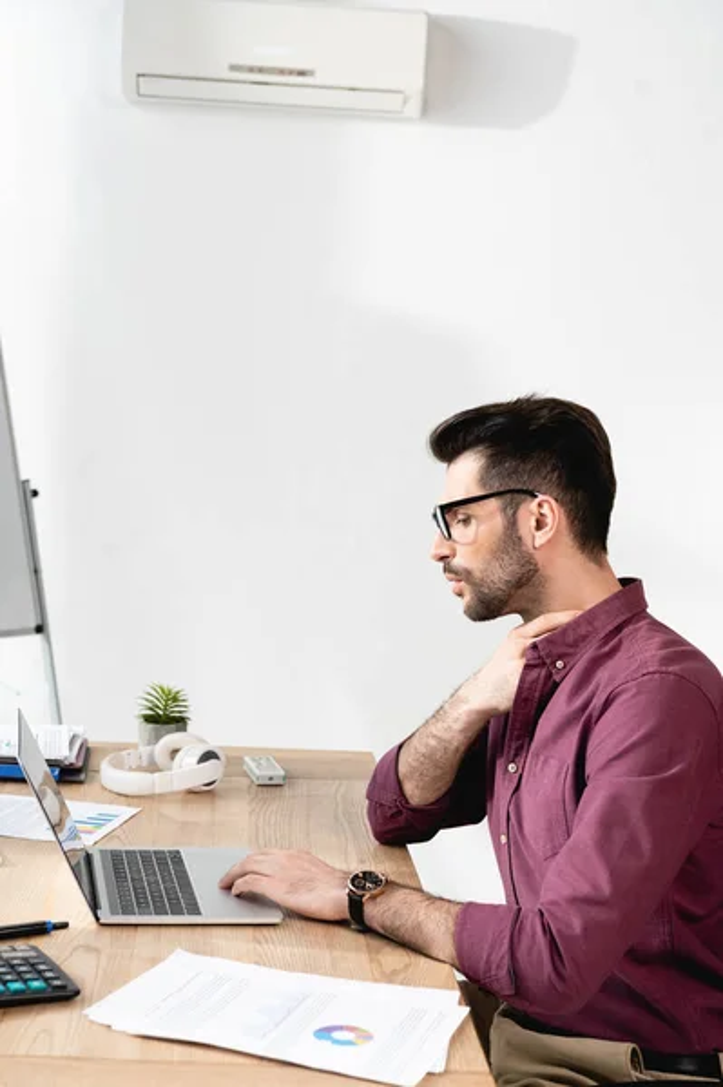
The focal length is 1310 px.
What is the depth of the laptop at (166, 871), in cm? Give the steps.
Edges: (18, 753), (282, 919)
Real size parallel to the image plane ≈ 36.9 cm
Size in pixels = √((282 − 18)² + (919 − 753)²) = 312 px
Distance = focal length × real size ÷ size in pixels = 1310 × 36.9 ÷ 312 = 154.9 cm
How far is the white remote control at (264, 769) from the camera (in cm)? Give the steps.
Edges: (244, 771), (285, 771)
Real size parallel to the image plane ≈ 6.9 cm
Size in pixels = 285 − 244 = 41 px
Distance = focal length × real size ÷ size in pixels = 1310 × 6.9 ÷ 41 = 220.5 cm
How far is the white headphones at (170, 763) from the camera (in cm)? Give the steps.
Edges: (99, 769), (225, 759)
Real size parallel to the image plane ≈ 20.5 cm
Size in pixels = √((225 − 99)² + (769 − 759)²) = 126 px
Distance = focal length × real size ÷ size in pixels = 1310 × 20.5 ÷ 126 = 213.1 cm
